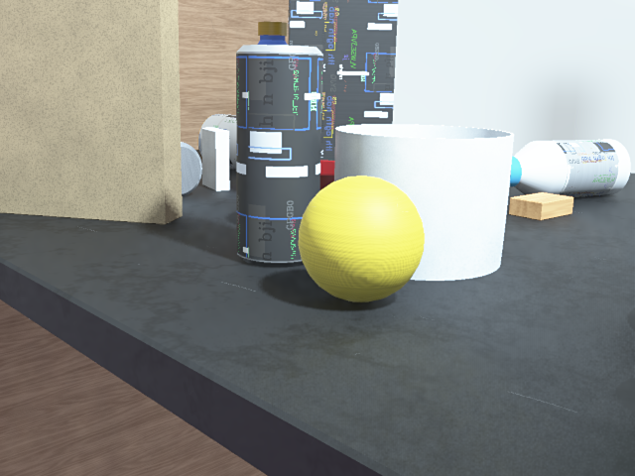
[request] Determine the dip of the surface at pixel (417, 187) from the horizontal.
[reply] ~89°
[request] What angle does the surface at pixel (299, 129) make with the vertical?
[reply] ~0°
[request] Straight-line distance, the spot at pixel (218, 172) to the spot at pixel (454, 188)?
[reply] ~35.2 centimeters
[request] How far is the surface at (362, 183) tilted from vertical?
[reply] ~72°
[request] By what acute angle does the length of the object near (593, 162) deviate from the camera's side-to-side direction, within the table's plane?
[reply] ~24°
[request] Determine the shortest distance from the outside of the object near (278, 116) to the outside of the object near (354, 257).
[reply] ~3.7 centimeters
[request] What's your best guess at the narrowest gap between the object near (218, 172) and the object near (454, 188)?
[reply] ~24.0 centimeters
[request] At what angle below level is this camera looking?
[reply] ~13°
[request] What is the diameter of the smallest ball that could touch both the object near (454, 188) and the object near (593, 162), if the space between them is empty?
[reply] ~18.6 centimeters
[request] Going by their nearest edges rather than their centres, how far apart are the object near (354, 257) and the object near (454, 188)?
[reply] ~1.4 centimeters
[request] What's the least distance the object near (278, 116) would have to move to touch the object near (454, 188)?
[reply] ~1.0 centimeters
